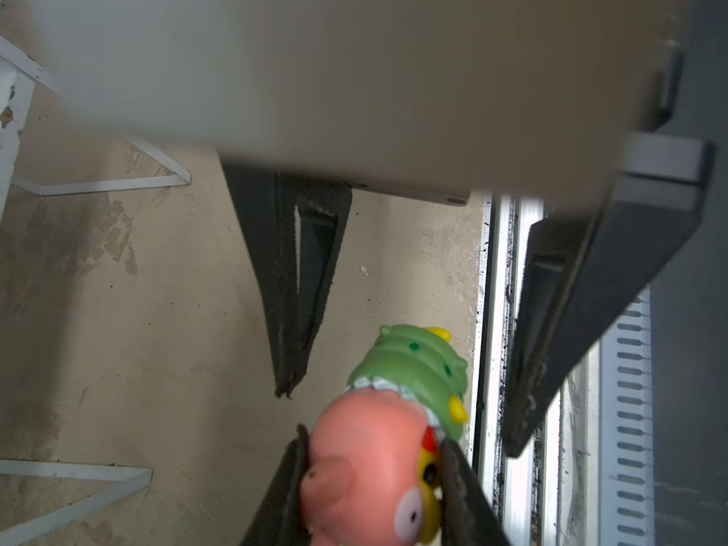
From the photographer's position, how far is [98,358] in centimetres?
37.3

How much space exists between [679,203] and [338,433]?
91mm

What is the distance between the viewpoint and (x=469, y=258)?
0.310 meters

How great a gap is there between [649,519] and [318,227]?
1.051ft

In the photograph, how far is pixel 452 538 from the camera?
0.241ft

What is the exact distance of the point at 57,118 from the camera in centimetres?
45.4

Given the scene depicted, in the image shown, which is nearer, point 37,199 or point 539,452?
point 539,452

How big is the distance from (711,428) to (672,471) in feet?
0.142

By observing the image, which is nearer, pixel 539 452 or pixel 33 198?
pixel 539 452

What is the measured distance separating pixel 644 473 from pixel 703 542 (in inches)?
2.05

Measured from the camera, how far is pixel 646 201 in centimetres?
6.6

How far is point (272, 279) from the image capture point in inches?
4.03

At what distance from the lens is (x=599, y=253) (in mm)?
72

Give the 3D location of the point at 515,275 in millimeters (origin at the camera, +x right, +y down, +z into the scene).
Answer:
(141, 1, 303)

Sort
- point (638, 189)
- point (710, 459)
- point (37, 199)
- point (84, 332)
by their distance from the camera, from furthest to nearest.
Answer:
point (37, 199) → point (84, 332) → point (710, 459) → point (638, 189)

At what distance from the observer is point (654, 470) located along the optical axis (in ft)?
0.813

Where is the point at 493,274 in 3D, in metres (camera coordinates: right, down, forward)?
(0.121, 0.001, 0.306)

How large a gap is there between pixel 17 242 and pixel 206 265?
0.254 metres

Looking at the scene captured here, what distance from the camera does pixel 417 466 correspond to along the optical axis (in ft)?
0.277

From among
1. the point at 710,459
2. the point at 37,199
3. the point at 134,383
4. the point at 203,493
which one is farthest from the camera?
the point at 37,199

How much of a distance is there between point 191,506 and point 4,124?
312mm

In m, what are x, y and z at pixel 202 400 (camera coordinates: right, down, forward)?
(-0.156, 0.115, 0.339)

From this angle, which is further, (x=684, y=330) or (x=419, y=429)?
(x=684, y=330)
